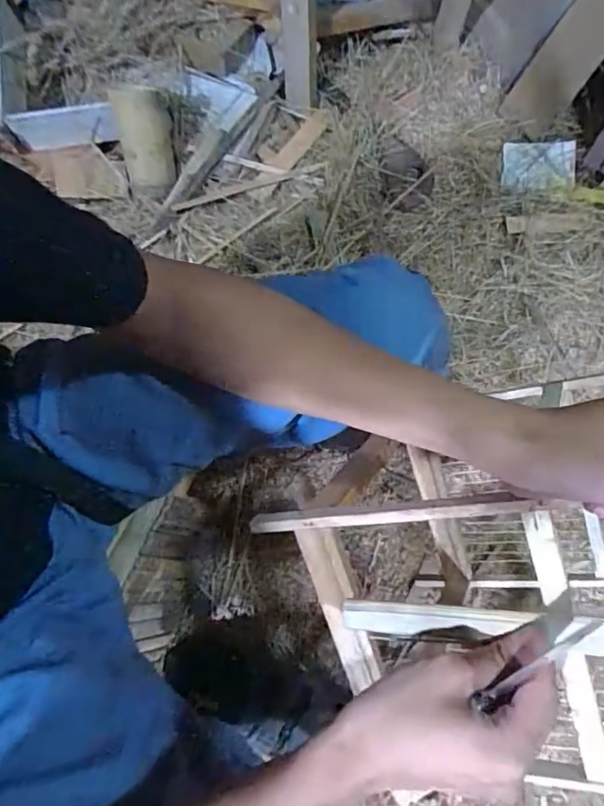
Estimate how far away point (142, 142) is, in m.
0.893
